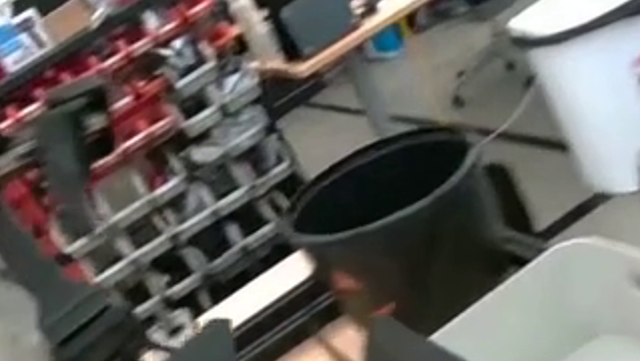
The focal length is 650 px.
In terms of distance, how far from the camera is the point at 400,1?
2.302 meters

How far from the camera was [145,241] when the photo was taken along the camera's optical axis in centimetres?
215.9

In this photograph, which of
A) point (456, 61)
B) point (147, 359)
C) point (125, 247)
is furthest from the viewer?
point (456, 61)

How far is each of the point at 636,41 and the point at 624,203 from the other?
47.8 centimetres

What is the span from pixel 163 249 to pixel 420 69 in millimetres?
2157

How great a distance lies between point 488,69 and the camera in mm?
3541

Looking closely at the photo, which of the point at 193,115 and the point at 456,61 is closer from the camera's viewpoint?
the point at 193,115

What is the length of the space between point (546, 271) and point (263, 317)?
31.6 centimetres

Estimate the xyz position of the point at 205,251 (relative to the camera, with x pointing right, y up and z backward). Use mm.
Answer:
(-401, -249, -2211)

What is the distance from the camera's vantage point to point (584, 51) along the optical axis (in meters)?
1.904

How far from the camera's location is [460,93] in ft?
11.383

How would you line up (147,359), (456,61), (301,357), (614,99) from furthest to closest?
(456,61) → (614,99) → (147,359) → (301,357)

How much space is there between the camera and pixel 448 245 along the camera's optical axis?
0.498m

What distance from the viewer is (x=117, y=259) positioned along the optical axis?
2139mm

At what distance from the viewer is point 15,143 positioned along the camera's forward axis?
1.191 ft

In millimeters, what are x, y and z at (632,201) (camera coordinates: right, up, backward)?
(924, -69, -2057)

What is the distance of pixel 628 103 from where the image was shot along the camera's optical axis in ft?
6.498

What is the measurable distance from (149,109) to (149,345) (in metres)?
1.613

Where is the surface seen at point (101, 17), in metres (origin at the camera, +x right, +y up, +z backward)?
(-0.705, 0.525, -2.049)

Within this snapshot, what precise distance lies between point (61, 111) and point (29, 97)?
1.836 metres

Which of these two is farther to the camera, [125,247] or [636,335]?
[125,247]

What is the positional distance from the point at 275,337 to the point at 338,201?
0.491 ft

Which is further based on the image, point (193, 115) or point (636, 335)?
point (193, 115)
